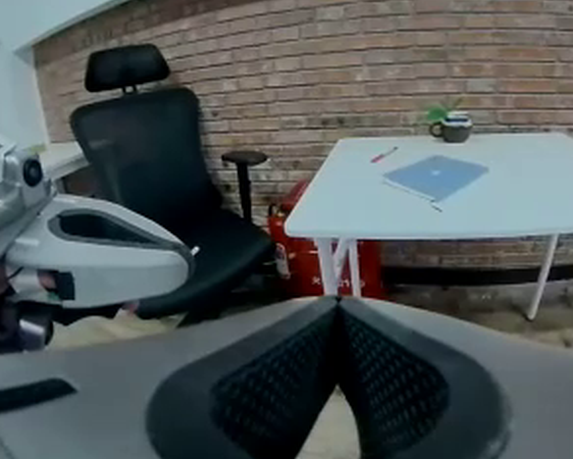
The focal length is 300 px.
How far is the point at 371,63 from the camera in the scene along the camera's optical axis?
929mm

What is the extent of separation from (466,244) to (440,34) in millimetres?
900

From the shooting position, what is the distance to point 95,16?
4.103 feet

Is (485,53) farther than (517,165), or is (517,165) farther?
(485,53)

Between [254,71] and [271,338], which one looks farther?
[254,71]

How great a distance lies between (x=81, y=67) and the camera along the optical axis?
1.449 metres

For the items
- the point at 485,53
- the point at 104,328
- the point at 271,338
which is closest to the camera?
the point at 271,338

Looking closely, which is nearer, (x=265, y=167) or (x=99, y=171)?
(x=99, y=171)

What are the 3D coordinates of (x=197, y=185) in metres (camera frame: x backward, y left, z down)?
(-1.311, 0.397, -0.185)

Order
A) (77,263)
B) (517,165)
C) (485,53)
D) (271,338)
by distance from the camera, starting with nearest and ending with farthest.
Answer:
(271,338), (77,263), (517,165), (485,53)

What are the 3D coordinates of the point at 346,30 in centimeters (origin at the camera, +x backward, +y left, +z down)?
(-89.9, -19.9, -71.7)

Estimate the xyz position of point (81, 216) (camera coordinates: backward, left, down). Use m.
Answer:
(-0.193, 0.141, -0.003)

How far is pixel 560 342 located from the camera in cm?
88.5

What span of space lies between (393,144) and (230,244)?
67.2cm

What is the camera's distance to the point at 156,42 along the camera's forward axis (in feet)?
3.931

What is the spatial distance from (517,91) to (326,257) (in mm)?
912

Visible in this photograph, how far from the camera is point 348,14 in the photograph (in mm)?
865

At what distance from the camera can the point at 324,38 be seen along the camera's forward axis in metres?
0.939

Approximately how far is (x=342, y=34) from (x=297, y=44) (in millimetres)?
182

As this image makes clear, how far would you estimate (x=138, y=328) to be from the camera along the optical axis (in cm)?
147.5

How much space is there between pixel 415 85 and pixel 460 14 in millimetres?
309

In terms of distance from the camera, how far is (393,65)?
904 mm

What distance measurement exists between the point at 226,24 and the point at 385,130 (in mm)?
794
